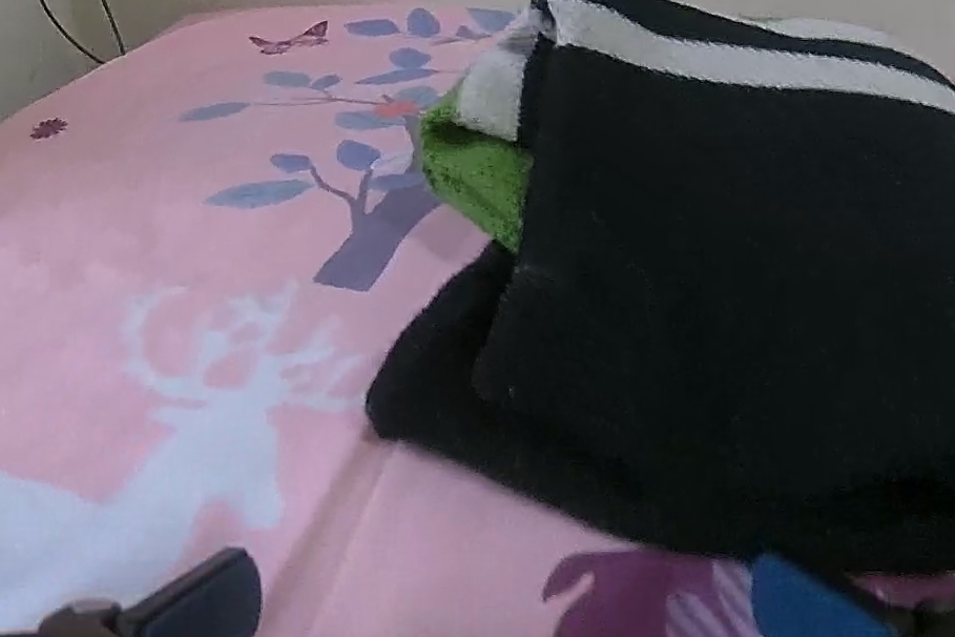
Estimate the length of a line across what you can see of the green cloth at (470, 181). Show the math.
True span ~ 2.9 cm
Edge pixels: (449, 204), (508, 141)
Span in pixels = sqrt((508 - 449)**2 + (204 - 141)**2) = 86 px
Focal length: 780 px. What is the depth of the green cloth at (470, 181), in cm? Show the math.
Distance = focal length * true span / span in pixels = 780 * 2.9 / 86 = 26.3 cm
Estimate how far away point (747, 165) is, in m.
0.224
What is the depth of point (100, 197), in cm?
33.2
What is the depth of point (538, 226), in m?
0.226
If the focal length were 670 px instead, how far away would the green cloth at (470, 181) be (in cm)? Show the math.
Distance = focal length * true span / span in pixels = 670 * 2.9 / 86 = 22.6 cm
